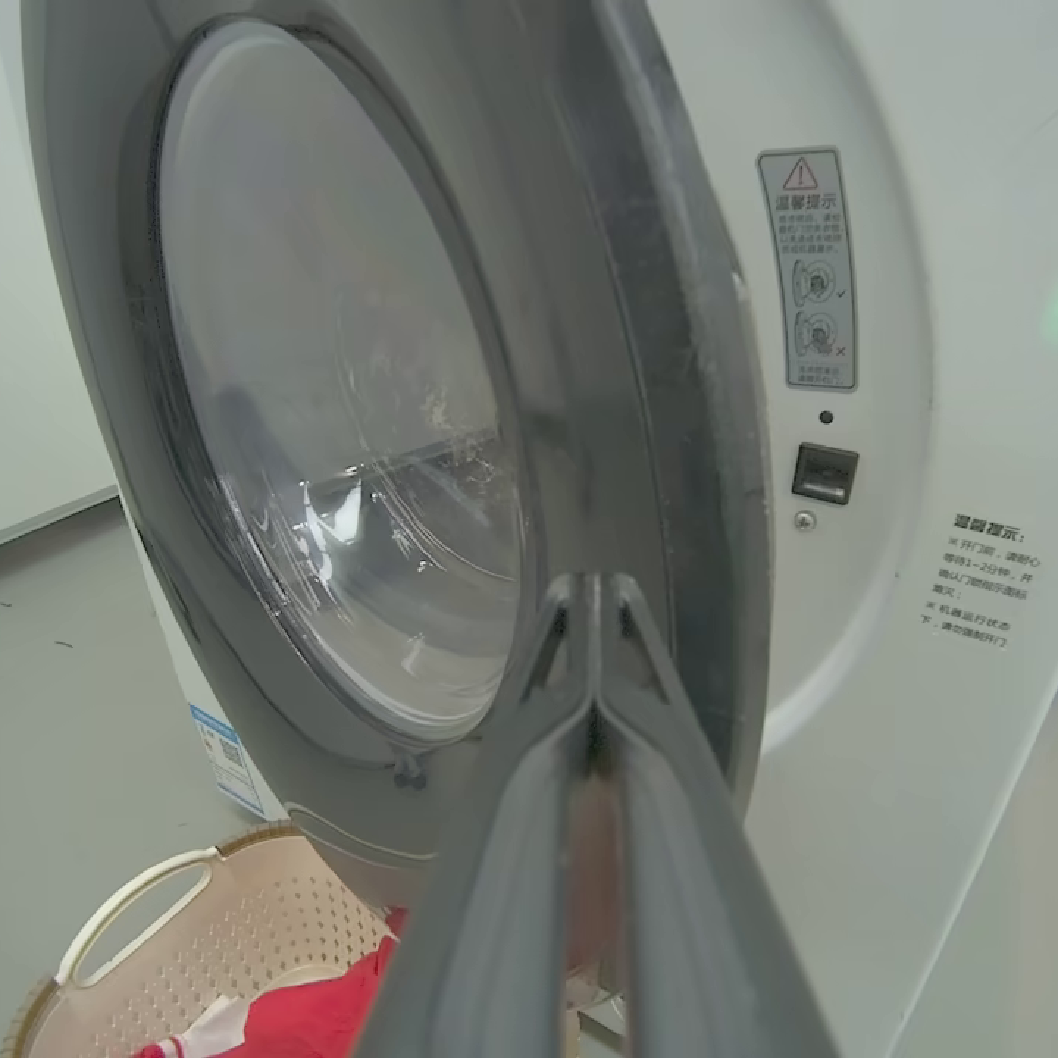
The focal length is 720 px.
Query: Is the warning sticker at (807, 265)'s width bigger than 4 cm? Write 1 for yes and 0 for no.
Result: 0
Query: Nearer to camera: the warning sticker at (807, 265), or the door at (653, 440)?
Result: The door.
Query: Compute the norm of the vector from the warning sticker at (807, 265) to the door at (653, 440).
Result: Approximately 15.5 cm.
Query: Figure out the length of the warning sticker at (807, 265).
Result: Approximately 7.7 cm.
